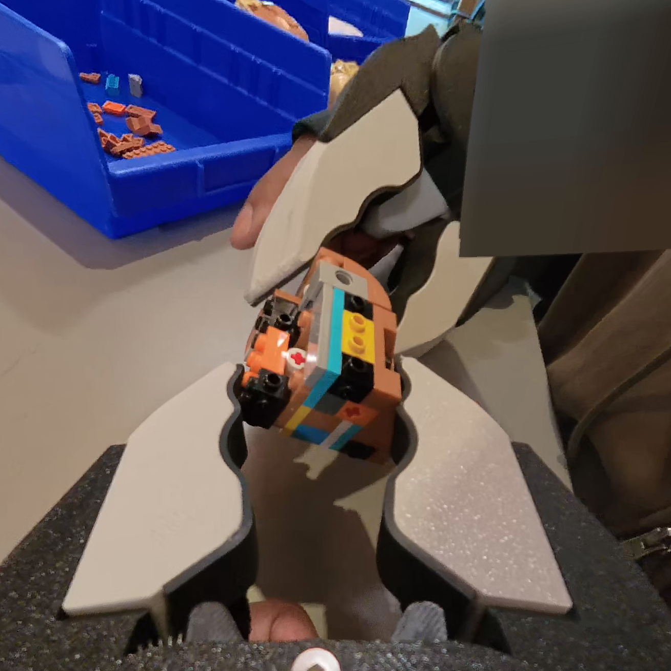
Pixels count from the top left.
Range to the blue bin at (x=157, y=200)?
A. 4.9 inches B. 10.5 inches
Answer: B
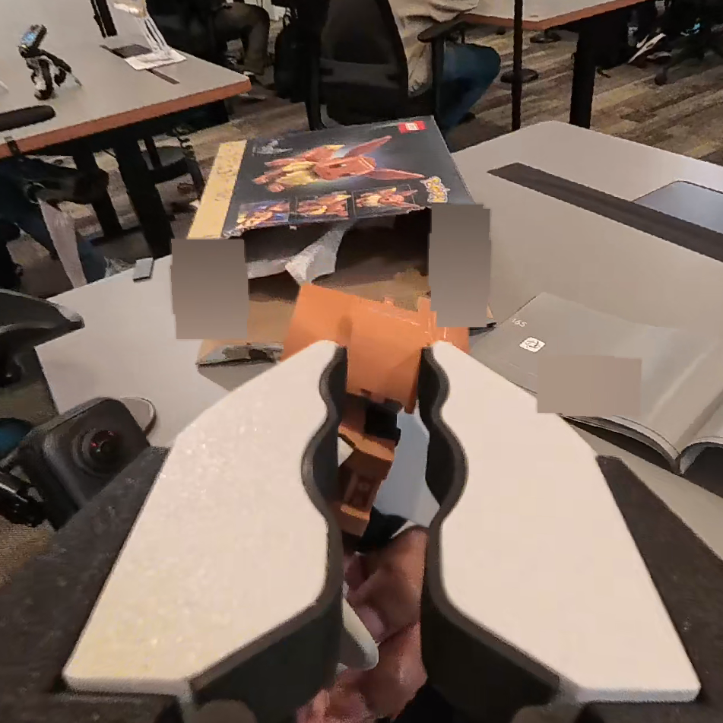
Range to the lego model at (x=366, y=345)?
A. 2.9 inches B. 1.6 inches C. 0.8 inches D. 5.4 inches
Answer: D
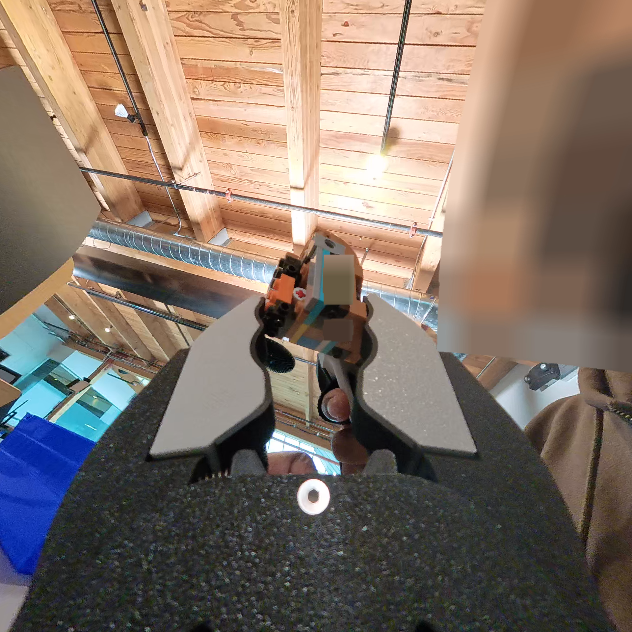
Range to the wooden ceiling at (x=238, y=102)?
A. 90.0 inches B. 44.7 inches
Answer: A
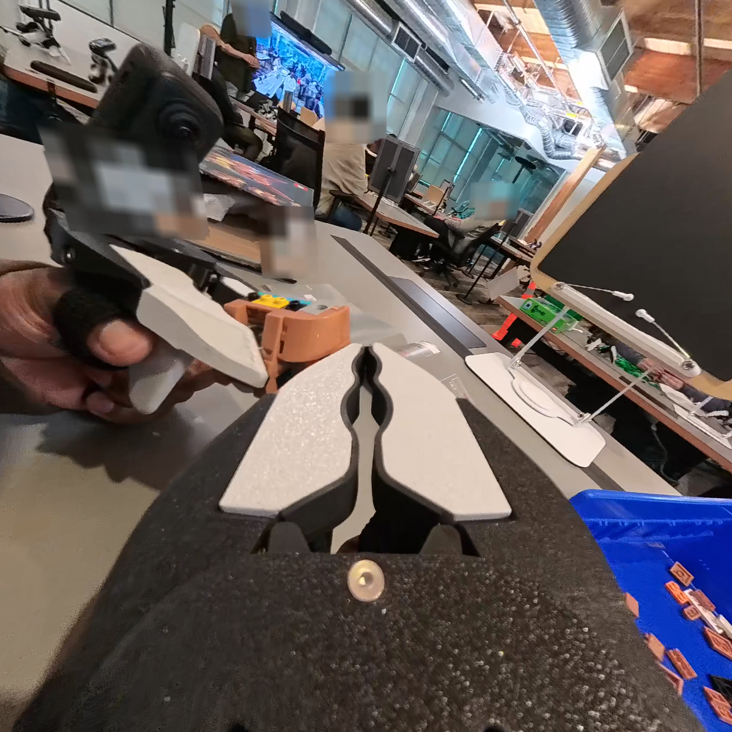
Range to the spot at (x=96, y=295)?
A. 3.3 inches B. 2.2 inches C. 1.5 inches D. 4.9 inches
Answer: D
